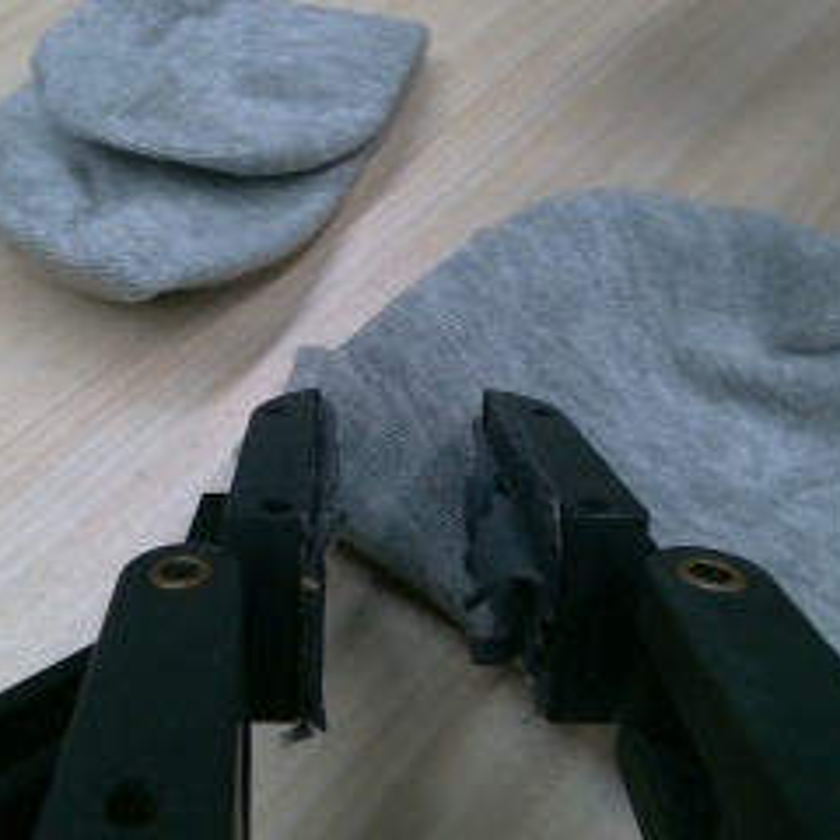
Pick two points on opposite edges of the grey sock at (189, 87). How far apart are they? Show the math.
Real size ~ 7.0 cm
Opposite edges: (43, 87), (404, 87)
Size in pixels = 404 - 43 = 361 px
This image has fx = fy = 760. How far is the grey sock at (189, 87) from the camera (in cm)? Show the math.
Depth = focal length * real size / size in pixels = 760 * 7.0 / 361 = 14.7 cm
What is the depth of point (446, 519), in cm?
9.6
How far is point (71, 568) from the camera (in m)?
0.117
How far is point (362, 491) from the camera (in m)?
0.099
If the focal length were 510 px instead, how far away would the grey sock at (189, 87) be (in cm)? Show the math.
Depth = focal length * real size / size in pixels = 510 * 7.0 / 361 = 9.9 cm
